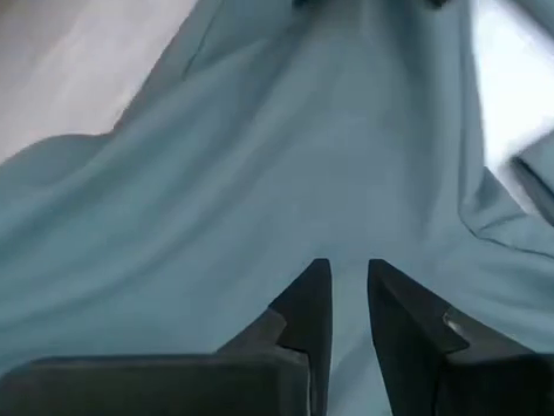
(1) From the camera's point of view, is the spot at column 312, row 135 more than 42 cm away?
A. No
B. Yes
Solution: A.
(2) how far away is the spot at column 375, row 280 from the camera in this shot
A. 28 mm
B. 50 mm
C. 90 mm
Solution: C.
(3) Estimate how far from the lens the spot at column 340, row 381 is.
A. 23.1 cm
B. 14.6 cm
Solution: A.
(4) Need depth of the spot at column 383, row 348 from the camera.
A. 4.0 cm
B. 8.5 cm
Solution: B.
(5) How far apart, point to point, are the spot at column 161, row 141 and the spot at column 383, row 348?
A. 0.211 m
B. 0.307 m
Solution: A.
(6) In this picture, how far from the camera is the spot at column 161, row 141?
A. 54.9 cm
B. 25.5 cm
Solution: B.
